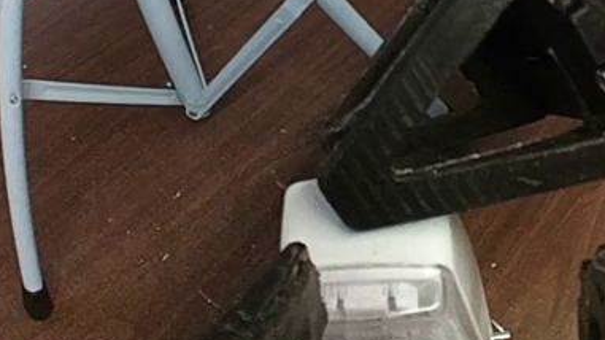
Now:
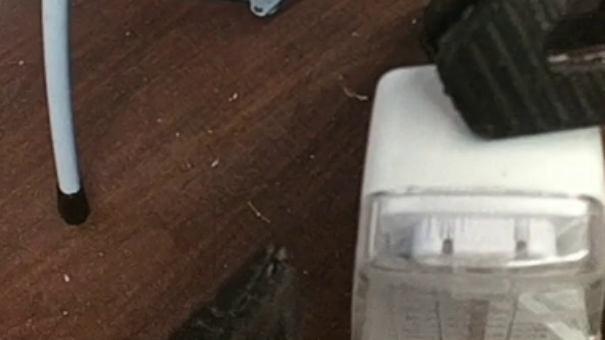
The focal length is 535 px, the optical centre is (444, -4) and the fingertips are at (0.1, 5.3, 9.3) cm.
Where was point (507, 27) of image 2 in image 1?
[362, 156]
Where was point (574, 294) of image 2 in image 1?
[436, 332]
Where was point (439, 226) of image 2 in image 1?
[331, 292]
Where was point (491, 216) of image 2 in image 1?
[367, 283]
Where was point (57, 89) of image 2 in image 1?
[18, 196]
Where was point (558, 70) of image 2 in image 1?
[401, 181]
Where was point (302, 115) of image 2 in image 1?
[240, 208]
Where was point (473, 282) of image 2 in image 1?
[362, 328]
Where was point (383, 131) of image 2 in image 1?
[289, 228]
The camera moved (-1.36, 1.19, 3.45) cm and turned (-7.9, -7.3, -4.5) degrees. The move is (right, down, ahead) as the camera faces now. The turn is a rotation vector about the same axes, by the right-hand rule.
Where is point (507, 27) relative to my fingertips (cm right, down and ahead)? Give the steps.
In image 1: (362, 156)
Lens distortion: small
With the camera's turn undone = (362, 156) rotated by (7.9, 7.3, 4.5) degrees = (423, 73)
Parallax in x = 423 − 507 = -84 px
Pixels from centre = 423 − 444 = -21 px
Depth = (focal length × move right − pixels from centre × move ahead) / parallax = (535 × (-1.36) − (-21) × 3.45) / (-84) = (-727.6 − (-72.45)) / (-84) = -655.15 / (-84) = 7.8 cm
Right of the camera = (x − centre x) × depth / focal length = (507 − 444) × 7.8 / 535 = 0.9 cm
Down from the camera = (y − centre y) × depth / focal length = (27 − (-4)) × 7.8 / 535 = 0.5 cm
From the fingertips = (right, down, depth) − fingertips = (0.9, 0.5, 7.8) − (0.1, 5.3, 9.3) = (0.8, -4.8, -1.5) cm
Would the fingertips close on that exact spot? no
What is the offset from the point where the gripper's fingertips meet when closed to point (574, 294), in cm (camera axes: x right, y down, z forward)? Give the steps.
In image 1: (436, 332)
Lens distortion: too large to triangulate
Depth ≈ 7.4 cm
Right of the camera ≈ 2.1 cm
Down from the camera ≈ 4.7 cm
From the fingertips = (right, down, depth) − fingertips = (2.1, 4.7, 7.4) − (0.1, 5.3, 9.3) = (2.0, -0.6, -1.9) cm
Would the fingertips close on that exact spot? maybe
